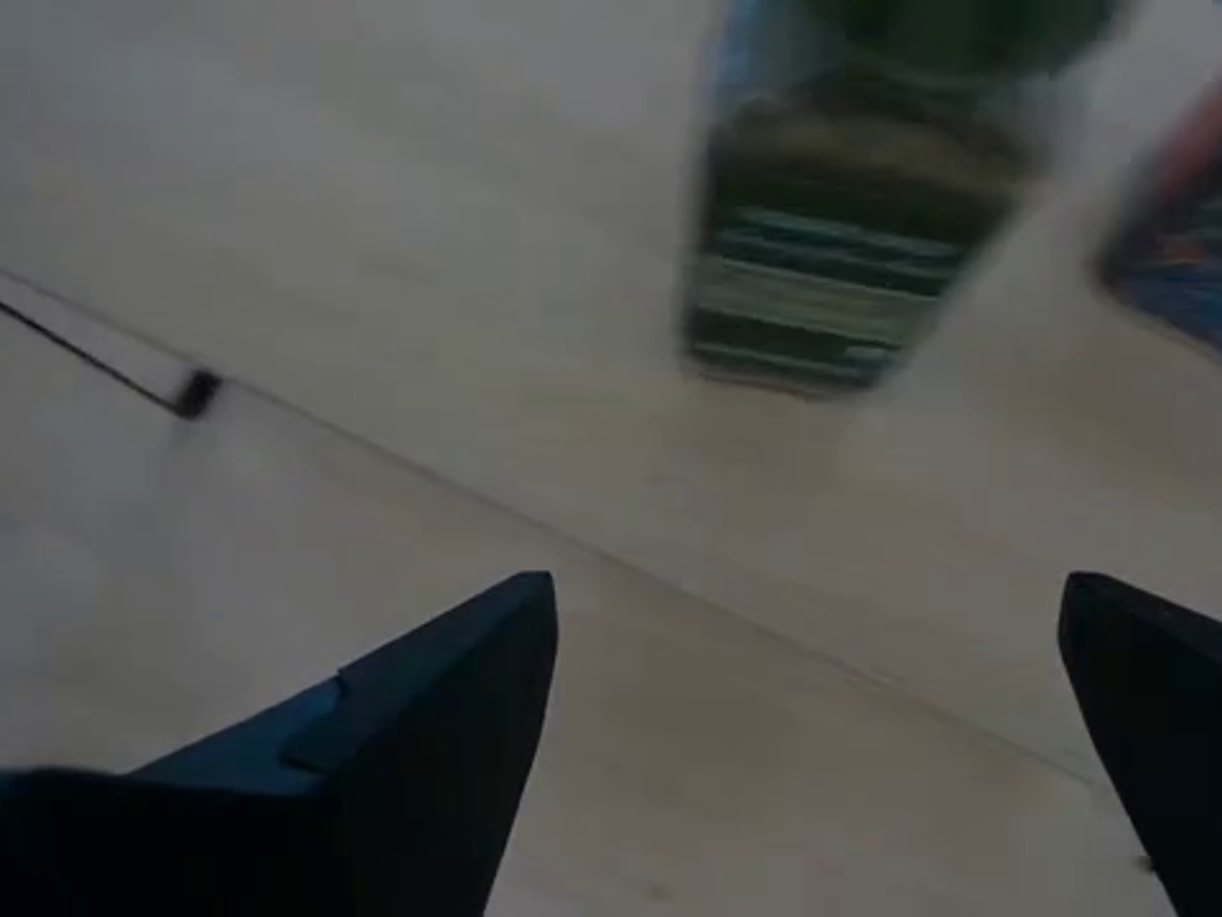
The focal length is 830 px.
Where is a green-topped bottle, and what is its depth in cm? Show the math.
Location: (864, 230)
Endpoints: (705, 157), (1015, 206)
Apparent size = sqrt((1015 - 705)^2 + (206 - 157)^2) = 314 px
Physical size: about 3.8 cm
Depth = focal length * physical size / apparent size = 830 * 3.8 / 314 = 10.0 cm
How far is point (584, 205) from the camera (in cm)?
18.0
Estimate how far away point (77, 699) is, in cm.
27.2
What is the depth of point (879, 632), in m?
0.162
